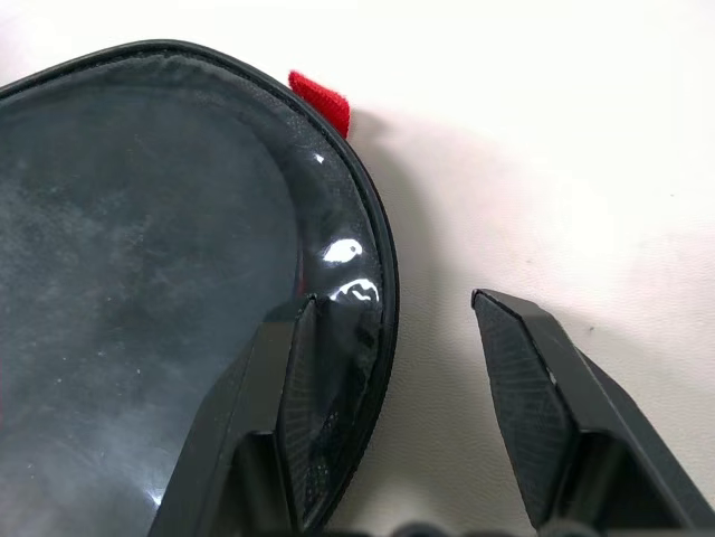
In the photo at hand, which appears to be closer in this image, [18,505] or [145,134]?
[18,505]

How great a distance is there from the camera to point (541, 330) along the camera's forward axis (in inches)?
2.95

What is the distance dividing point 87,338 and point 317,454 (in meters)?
0.067

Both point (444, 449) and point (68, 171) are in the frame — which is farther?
point (68, 171)

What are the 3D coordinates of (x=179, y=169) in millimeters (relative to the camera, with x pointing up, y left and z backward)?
(28, 49, -124)

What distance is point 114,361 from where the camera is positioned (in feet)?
0.351

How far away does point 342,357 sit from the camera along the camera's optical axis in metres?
0.095

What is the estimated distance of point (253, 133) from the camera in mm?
123

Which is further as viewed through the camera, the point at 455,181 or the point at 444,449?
the point at 455,181

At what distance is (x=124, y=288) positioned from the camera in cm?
11.5

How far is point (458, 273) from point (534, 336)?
0.046 meters

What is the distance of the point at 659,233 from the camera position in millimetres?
115

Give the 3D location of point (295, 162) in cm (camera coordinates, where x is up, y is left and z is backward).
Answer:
(2.8, 1.5, -11.7)

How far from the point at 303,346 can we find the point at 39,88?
144 mm

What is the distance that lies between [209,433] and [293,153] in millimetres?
78

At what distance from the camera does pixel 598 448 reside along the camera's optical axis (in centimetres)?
6.1

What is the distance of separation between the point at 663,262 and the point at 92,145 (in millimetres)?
166

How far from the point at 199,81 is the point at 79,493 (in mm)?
113

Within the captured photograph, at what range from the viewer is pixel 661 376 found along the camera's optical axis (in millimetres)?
101

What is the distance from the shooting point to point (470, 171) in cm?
13.2

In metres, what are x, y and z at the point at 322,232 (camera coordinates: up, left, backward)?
(0.009, 0.007, -0.109)
